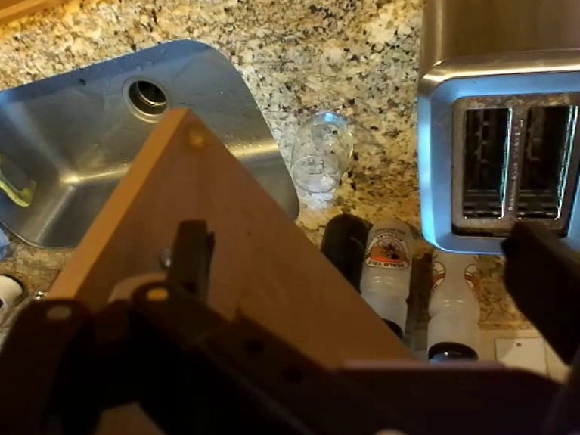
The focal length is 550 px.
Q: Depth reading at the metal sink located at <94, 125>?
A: 132 cm
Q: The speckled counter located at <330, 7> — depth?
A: 70 cm
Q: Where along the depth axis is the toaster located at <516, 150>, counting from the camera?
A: 57 cm
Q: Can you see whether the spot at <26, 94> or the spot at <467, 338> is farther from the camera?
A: the spot at <26, 94>
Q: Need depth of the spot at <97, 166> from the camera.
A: 141 cm
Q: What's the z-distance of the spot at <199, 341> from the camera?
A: 9 cm
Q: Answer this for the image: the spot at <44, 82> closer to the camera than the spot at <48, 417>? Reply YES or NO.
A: NO
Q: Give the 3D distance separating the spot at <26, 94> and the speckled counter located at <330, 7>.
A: 90 cm
